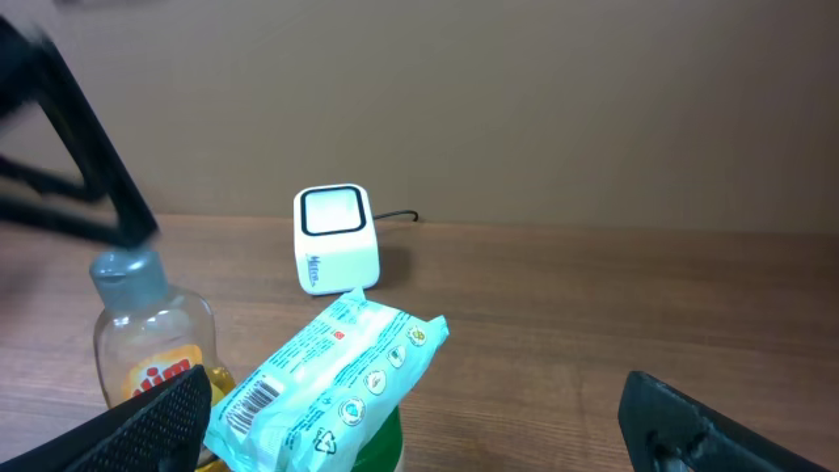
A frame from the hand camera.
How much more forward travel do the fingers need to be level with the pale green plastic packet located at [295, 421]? 0.059 m
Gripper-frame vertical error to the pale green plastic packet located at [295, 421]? 0.076 m down
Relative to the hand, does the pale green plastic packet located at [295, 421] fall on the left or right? left
